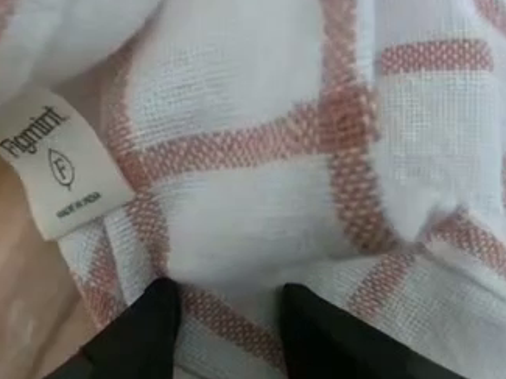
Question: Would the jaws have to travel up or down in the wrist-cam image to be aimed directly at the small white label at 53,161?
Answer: up

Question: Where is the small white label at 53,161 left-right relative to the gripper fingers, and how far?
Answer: left 3.8 centimetres

